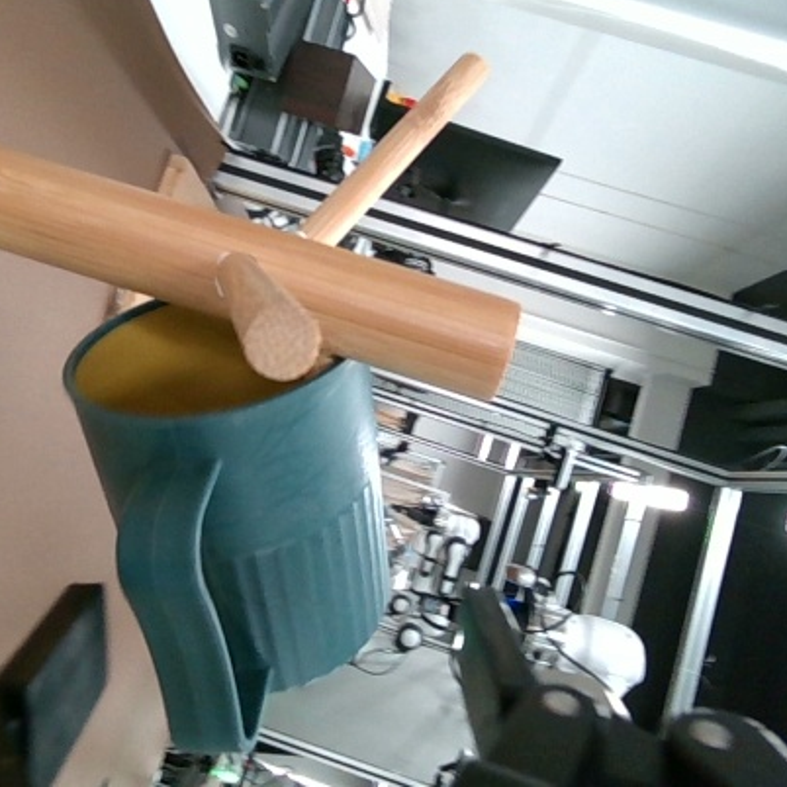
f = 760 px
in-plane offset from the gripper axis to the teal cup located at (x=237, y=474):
11mm to the left and 28mm up
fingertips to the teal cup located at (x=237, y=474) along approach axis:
8mm
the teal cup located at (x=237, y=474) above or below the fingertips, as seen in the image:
above
